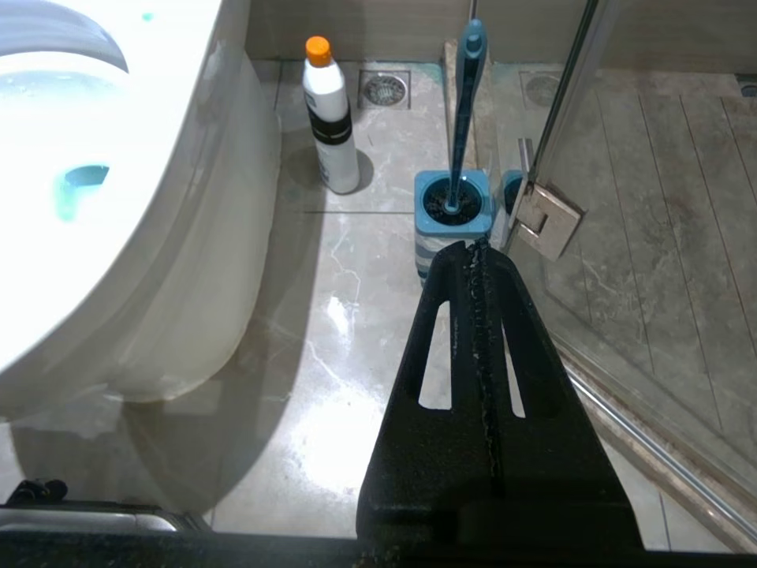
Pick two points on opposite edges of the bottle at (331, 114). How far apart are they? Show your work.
Physical span: about 5.5 cm
Edges: (310, 118), (349, 111)
Span in pixels = sqrt((349 - 310)^2 + (118 - 111)^2) = 40 px
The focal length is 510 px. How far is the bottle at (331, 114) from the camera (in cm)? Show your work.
Depth = focal length * physical span / span in pixels = 510 * 5.5 / 40 = 70.1 cm
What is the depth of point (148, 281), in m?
0.419
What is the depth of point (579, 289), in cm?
54.3
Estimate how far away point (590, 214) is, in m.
0.450
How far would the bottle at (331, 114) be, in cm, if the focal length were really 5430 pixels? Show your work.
Depth = focal length * physical span / span in pixels = 5430 * 5.5 / 40 = 746.6 cm
